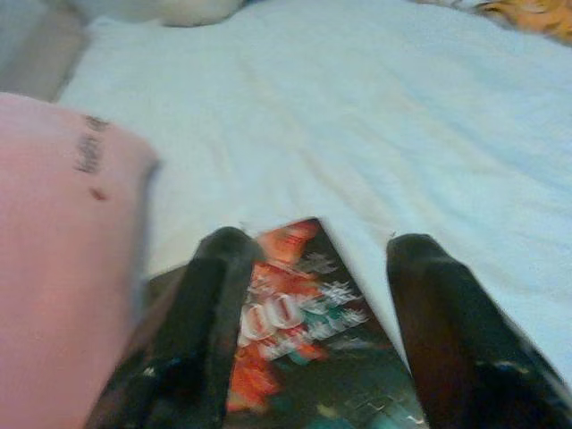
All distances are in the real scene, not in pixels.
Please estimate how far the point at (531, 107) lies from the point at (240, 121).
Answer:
34.1 centimetres.
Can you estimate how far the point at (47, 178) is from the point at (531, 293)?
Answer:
33.4 centimetres.
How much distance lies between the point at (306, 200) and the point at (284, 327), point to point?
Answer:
13.2 centimetres.
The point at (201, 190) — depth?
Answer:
37.0 centimetres.
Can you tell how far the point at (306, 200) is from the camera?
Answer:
33.9 centimetres.
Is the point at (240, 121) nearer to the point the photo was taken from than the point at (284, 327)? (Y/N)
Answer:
N.
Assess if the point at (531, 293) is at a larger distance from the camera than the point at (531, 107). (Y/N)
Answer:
N.
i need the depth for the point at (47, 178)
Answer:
24.0 centimetres.
